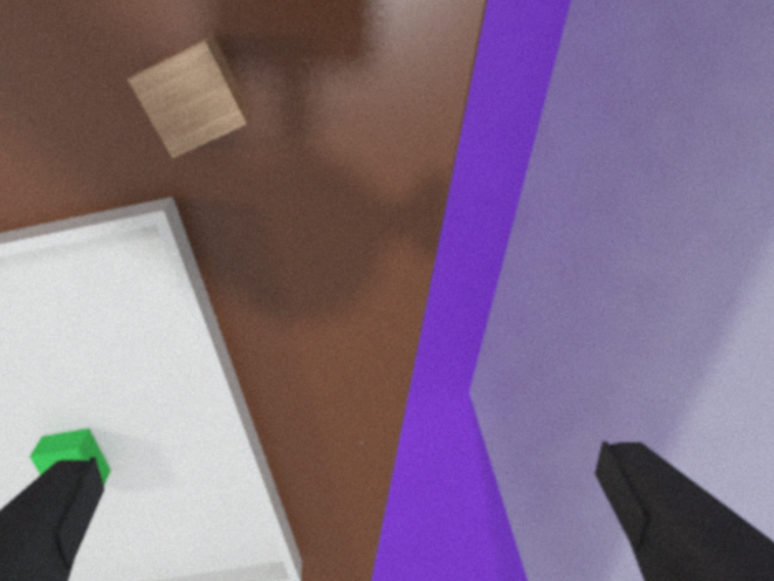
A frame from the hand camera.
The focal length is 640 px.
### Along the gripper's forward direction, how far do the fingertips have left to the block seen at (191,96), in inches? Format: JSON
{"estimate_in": 8.9}

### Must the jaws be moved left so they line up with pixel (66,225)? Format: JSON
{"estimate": true}

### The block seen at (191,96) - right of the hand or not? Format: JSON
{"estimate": false}

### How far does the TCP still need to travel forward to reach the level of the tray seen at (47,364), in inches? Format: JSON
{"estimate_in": 9.7}

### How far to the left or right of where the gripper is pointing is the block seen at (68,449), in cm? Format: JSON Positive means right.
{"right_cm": -17.3}

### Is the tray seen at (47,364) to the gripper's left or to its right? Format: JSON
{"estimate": "left"}

